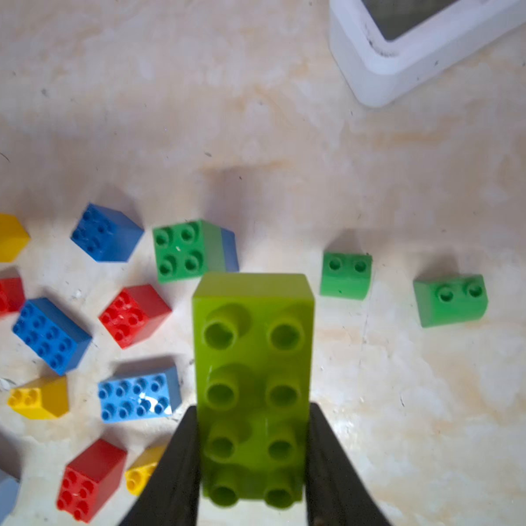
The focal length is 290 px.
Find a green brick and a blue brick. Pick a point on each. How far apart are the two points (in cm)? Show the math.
Green brick: at (452, 300), depth ≈ 18.1 cm
Blue brick: at (107, 234), depth ≈ 22.5 cm
Offset in the image plane ≈ 23.6 cm
Depth offset = 22.5 - 18.1 = 4.4 cm
Straight-line distance = √(offset in the image plane² + depth offset²) = √(23.6² + 4.4²) = 24.0 cm
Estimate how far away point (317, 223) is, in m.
0.230
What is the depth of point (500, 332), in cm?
20.3
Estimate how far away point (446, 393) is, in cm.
20.9
